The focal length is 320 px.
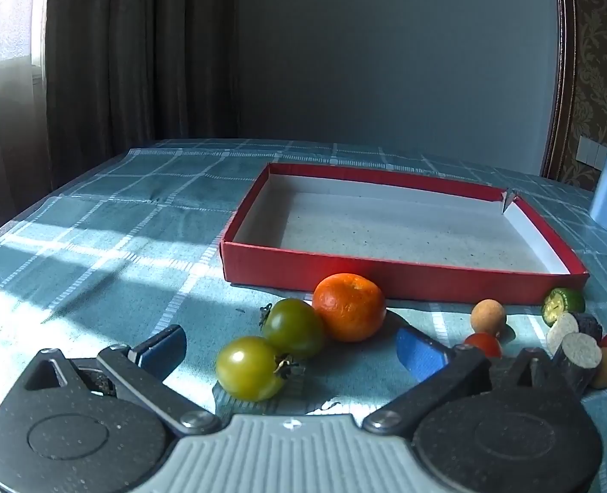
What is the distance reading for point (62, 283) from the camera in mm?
198

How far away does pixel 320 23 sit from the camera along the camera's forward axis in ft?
3.205

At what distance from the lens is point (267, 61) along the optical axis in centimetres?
110.9

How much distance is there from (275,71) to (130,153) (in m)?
0.827

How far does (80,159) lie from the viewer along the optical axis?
70.9cm

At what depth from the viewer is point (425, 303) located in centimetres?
21.3

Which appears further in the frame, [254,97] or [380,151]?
[254,97]

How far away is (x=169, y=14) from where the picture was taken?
28.10 inches

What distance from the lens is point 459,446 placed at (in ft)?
0.157

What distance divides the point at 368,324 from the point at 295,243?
119 mm

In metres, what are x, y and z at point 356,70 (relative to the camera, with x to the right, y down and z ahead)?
(0.197, -0.639, 1.028)

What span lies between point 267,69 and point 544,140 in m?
1.069

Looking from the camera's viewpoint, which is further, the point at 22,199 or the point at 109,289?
the point at 22,199

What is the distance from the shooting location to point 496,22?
74.6 cm

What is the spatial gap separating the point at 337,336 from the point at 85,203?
1.146 feet

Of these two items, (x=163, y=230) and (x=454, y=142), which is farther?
(x=454, y=142)

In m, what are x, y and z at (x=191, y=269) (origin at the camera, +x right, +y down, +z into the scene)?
(-0.085, 0.018, 0.233)

